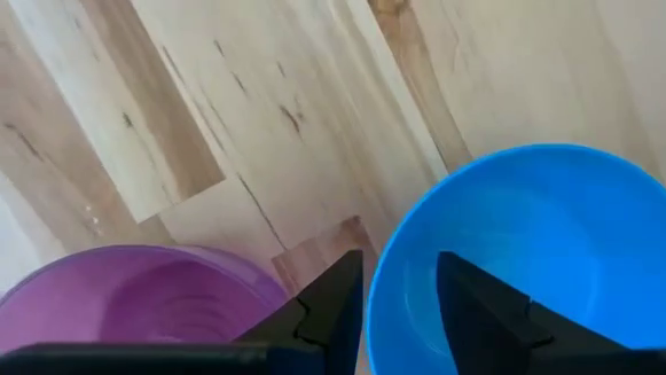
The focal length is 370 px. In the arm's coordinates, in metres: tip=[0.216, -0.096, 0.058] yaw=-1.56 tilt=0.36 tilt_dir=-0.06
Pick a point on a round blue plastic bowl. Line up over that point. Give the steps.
Round blue plastic bowl: pixel (550, 264)
Going straight down, the gripper lands at: (392, 257)
Offset right in the image ≈ 0.066 m
Offset up in the image ≈ -0.004 m
Image right, in the arm's axes = (cos(yaw), sin(yaw)) = (cos(-1.56), sin(-1.56)) = (0.011, -1.000)
Image up, in the arm's axes = (-sin(yaw), cos(yaw)) = (1.000, 0.011)
Move = offset right × image right + offset up × image up = 0.066 × (0.011, -1.000) + (-0.004) × (1.000, 0.011) = (-0.003, -0.066) m
Target = tip + move = (0.216, -0.096) + (-0.003, -0.066) = (0.213, -0.162) m
Length of the move = √((-0.003)² + (-0.066)²) = 0.066 m
Lined up before the move (within 0.02 m)? 0.066 ≥ 0.02, so no
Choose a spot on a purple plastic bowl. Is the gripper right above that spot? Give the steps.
Purple plastic bowl: pixel (139, 299)
Going straight down, the gripper lands at: (392, 257)
Offset right in the image ≈ -0.108 m
Offset up in the image ≈ -0.019 m
Image right, in the arm's axes = (cos(yaw), sin(yaw)) = (cos(-1.56), sin(-1.56)) = (0.011, -1.000)
Image up, in the arm's axes = (-sin(yaw), cos(yaw)) = (1.000, 0.011)
Move = offset right × image right + offset up × image up = -0.108 × (0.011, -1.000) + (-0.019) × (1.000, 0.011) = (-0.020, 0.108) m
Target = tip + move = (0.216, -0.096) + (-0.020, 0.108) = (0.196, 0.012) m
Length of the move = √((-0.020)² + 0.108²) = 0.110 m
Lined up (within 0.02 m)? 0.110 ≥ 0.02, so no
